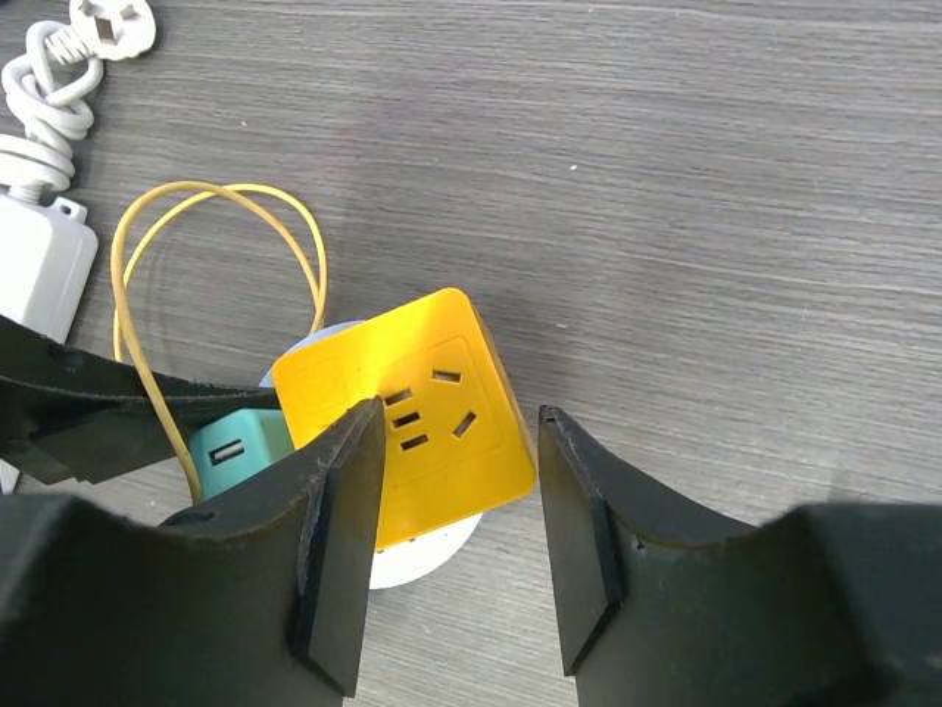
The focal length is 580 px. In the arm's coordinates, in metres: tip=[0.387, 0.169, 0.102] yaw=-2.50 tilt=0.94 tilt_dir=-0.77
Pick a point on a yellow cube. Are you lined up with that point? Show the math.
Yellow cube: pixel (434, 405)
Where the gripper would land, going straight down: (464, 421)
Offset right in the image: about -0.008 m
Offset up in the image: about 0.004 m
Image right, in the arm's axes = (cos(yaw), sin(yaw)) = (cos(-2.50), sin(-2.50)) = (-0.801, -0.598)
Image up, in the arm's axes = (-sin(yaw), cos(yaw)) = (0.598, -0.801)
Move = offset right * image right + offset up * image up = -0.008 * (-0.801, -0.598) + 0.004 * (0.598, -0.801) = (0.009, 0.002) m
Goal = tip + move = (0.387, 0.169) + (0.009, 0.002) = (0.396, 0.171) m
Distance to move = sqrt(0.009^2 + 0.002^2) = 0.009 m
Lined up (within 0.02 m)? 0.009 < 0.02, so yes
